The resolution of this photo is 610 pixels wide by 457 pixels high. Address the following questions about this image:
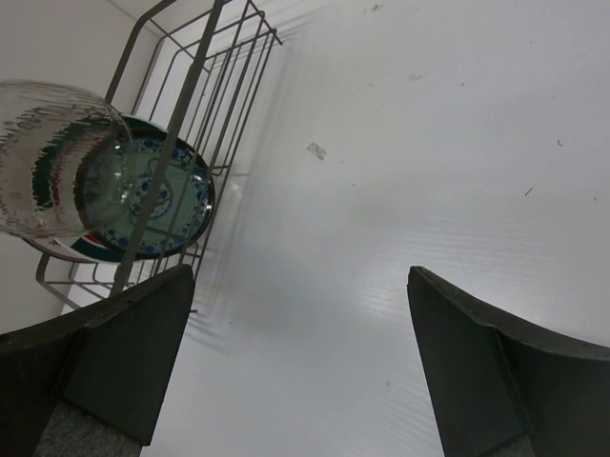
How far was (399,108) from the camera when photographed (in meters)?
0.33

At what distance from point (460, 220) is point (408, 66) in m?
0.16

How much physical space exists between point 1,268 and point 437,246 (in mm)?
741

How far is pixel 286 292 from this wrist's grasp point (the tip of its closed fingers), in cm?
20.8

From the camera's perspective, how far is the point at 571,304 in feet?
0.69

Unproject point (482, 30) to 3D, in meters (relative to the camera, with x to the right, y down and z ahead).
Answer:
(0.138, -0.159, 0.302)

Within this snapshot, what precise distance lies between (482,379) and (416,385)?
0.605 feet

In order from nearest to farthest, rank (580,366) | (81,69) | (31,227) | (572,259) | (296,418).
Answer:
(580,366) → (572,259) → (296,418) → (31,227) → (81,69)

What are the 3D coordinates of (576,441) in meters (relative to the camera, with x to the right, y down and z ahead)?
(0.041, 0.034, 0.058)

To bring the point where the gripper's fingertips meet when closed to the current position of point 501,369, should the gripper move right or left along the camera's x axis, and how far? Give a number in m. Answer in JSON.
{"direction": "right", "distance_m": 0.044}

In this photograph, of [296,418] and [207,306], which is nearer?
[296,418]

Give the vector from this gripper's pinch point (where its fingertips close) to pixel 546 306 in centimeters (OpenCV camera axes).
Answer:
(14.2, 2.8, 6.7)

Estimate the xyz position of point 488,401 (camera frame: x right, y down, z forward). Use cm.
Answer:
(3.8, 3.8, 8.1)

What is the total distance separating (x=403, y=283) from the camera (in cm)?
27.9

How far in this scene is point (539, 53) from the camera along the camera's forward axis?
0.870ft

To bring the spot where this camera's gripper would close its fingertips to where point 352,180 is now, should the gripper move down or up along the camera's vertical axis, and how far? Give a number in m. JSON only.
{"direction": "up", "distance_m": 0.060}

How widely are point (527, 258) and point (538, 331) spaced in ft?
0.56

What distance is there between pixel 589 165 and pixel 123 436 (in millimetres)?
268

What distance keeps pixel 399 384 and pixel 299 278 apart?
0.13 metres

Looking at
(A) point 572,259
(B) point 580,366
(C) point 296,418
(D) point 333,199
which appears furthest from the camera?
(D) point 333,199

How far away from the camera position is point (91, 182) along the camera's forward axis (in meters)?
0.40

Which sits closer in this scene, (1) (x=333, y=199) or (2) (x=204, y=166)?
(1) (x=333, y=199)

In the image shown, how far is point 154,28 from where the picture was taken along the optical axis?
795 mm

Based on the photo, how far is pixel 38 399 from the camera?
0.07 m

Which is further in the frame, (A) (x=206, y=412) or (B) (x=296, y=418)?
(A) (x=206, y=412)

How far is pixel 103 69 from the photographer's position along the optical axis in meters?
0.74

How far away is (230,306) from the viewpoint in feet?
1.31
